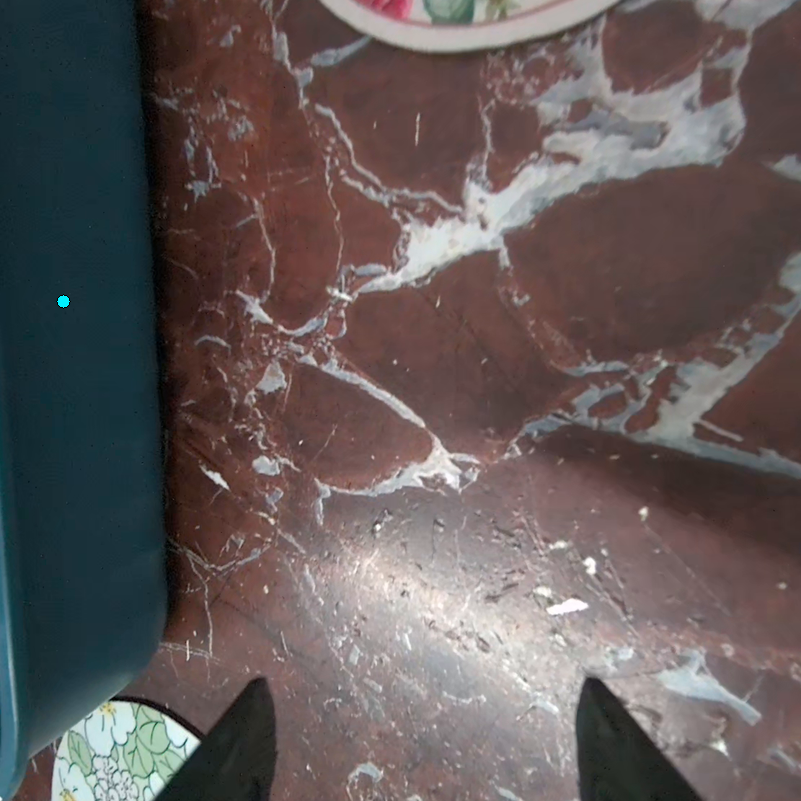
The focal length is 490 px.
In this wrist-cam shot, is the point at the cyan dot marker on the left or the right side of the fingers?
Left

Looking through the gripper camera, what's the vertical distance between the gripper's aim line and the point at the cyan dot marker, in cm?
Up 5.3 centimeters

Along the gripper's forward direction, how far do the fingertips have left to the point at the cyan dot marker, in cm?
8.8 centimeters

